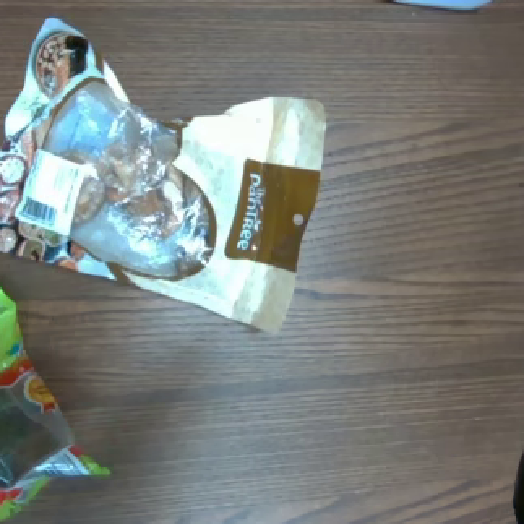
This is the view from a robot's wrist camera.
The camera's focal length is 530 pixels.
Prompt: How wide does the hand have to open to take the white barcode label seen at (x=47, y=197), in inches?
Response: 1.3 in wide.

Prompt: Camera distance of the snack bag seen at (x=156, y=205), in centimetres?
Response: Depth: 35.6 cm.

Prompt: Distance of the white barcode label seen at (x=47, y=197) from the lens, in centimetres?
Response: The depth is 34.2 cm.

